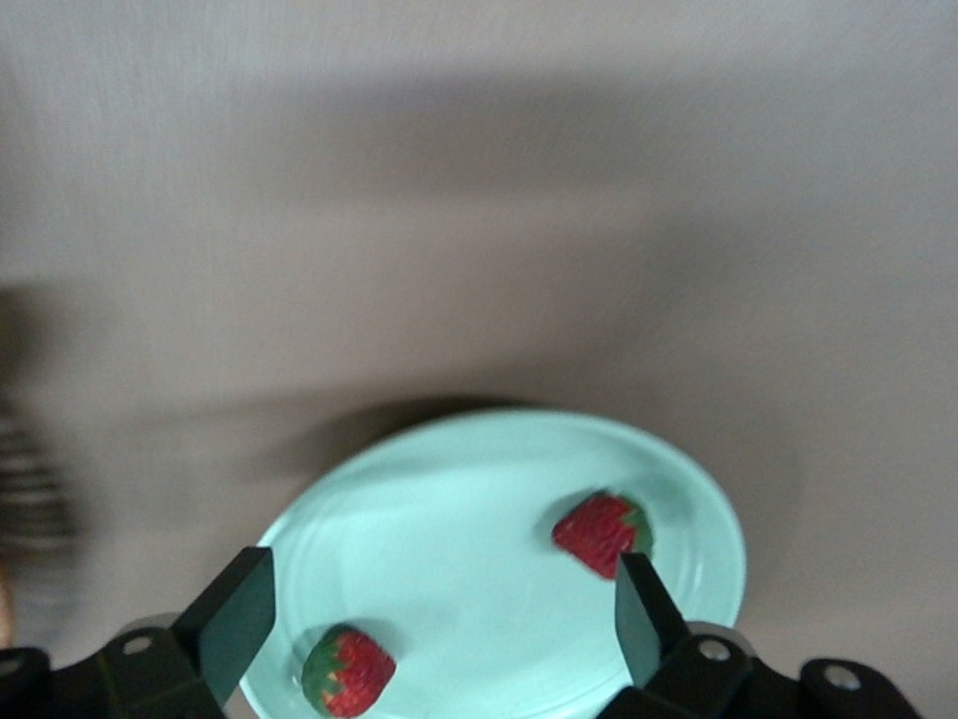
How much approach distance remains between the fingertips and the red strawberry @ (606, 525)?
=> About 52 millimeters along the axis.
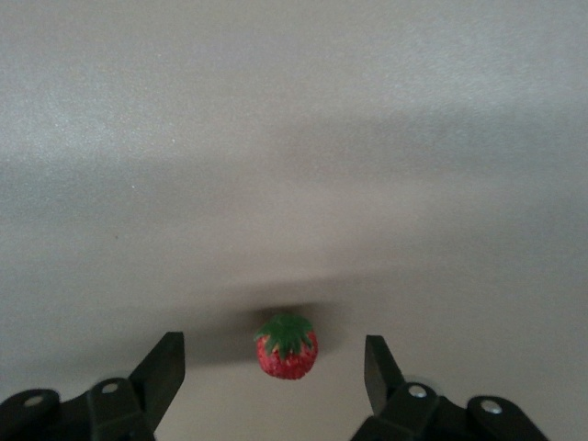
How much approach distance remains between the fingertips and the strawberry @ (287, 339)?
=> About 6 millimeters along the axis.
